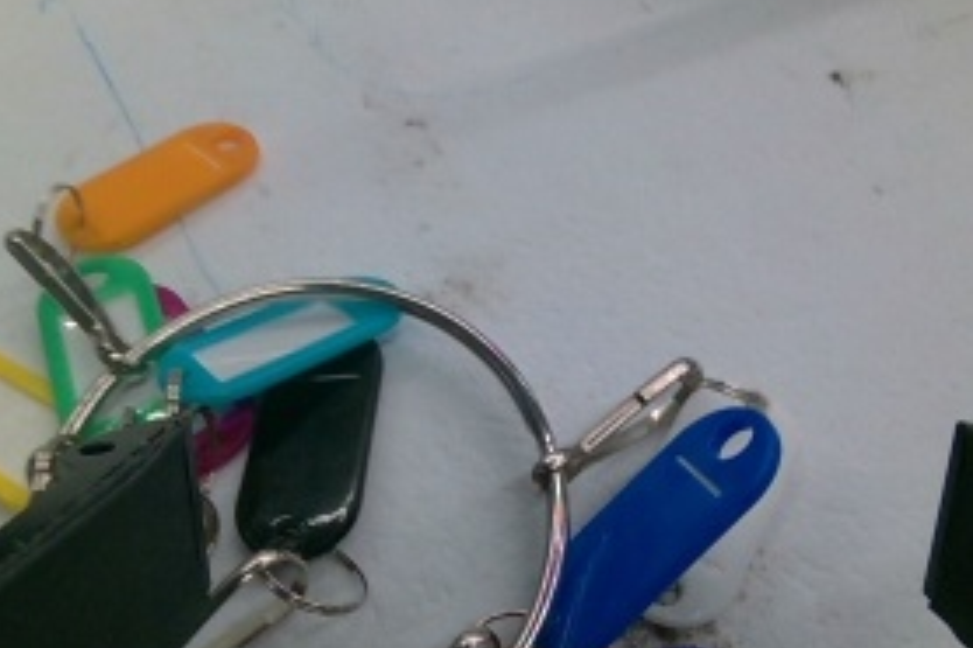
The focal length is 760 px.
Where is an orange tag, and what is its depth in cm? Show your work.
Location: (148, 190)
Endpoints: (64, 238), (251, 136)
Size in pixels = √((251 − 64)² + (238 − 136)²) = 213 px
Actual size ≈ 4.8 cm
Distance = focal length × actual size ÷ size in pixels = 760 × 4.8 ÷ 213 = 17.1 cm
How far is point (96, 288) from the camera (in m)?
0.147
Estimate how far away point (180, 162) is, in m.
0.171
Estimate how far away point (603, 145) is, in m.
0.184
